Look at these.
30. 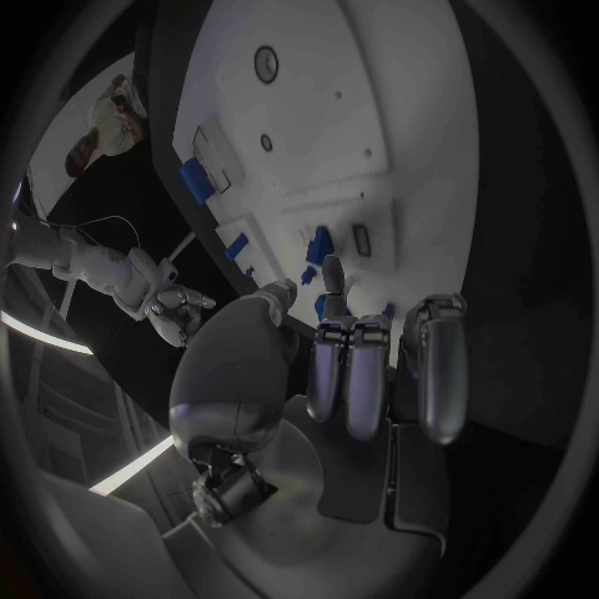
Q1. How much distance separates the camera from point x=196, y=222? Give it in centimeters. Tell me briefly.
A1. Roughly 44.1 cm from the viewpoint.

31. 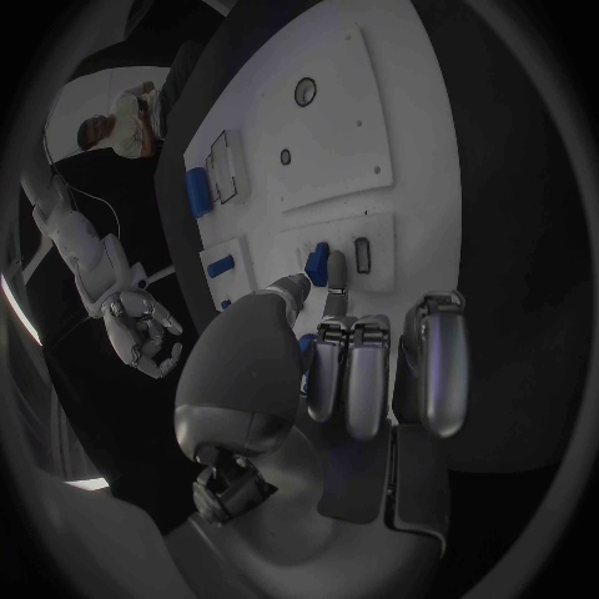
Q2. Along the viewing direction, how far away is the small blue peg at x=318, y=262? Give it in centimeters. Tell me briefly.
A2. Its depth is about 13.9 cm.

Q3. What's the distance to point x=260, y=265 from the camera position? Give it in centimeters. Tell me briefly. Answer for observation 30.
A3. About 28.0 cm.

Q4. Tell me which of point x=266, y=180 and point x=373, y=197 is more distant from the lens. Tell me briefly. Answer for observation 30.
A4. point x=266, y=180

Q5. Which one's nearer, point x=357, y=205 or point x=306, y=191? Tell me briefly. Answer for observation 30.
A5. Point x=357, y=205 is closest.

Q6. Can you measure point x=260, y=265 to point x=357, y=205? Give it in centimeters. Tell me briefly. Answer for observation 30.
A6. roughly 20.5 cm

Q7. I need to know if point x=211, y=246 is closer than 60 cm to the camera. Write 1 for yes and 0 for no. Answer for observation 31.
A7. 1

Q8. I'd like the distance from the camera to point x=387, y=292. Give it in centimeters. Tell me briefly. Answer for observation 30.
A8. That's 15.3 cm.

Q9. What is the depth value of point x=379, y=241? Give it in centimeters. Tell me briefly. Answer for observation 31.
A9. Roughly 12.0 cm from the viewpoint.

